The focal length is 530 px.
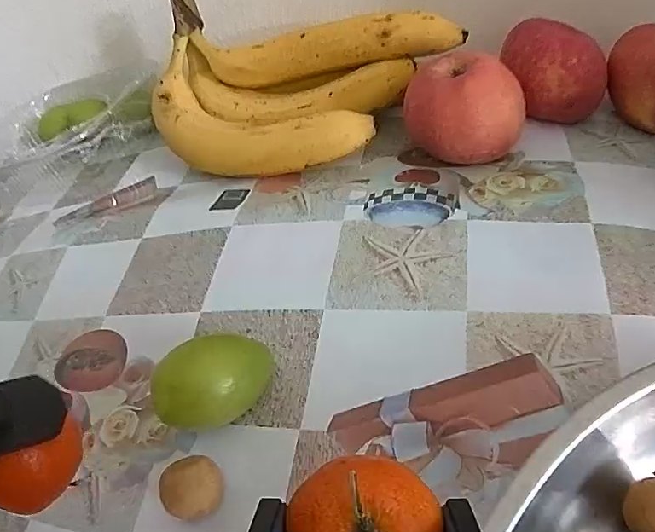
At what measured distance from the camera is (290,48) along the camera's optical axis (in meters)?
0.34

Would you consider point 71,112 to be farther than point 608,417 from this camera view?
Yes

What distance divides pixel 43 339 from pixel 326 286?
181 millimetres

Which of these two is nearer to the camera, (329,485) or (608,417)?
(329,485)

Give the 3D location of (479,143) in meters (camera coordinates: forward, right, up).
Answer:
(0.282, 0.084, 0.072)

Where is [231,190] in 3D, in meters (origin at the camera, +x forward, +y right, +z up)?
(0.341, -0.063, 0.051)

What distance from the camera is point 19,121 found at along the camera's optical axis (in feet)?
1.55

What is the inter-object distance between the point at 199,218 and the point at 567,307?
0.22 m

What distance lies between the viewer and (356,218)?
0.29 m

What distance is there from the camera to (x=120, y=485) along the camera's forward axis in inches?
8.16

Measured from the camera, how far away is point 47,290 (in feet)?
1.05

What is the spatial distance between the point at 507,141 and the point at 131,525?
276 mm

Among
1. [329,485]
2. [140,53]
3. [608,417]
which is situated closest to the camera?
[329,485]

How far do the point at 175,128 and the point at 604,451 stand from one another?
32.3 cm

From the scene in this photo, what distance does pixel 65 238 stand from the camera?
357 mm

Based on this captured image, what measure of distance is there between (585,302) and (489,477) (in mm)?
96

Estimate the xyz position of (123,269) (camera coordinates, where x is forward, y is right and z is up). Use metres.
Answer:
(0.311, -0.127, 0.002)

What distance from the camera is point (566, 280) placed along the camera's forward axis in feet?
0.75

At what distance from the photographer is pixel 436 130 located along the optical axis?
287 millimetres

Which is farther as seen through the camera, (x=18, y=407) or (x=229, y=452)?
(x=229, y=452)

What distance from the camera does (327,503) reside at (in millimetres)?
99

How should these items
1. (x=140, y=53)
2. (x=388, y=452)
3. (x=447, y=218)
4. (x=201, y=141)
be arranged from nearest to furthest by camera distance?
(x=388, y=452)
(x=447, y=218)
(x=201, y=141)
(x=140, y=53)

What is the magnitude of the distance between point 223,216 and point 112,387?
12.4cm
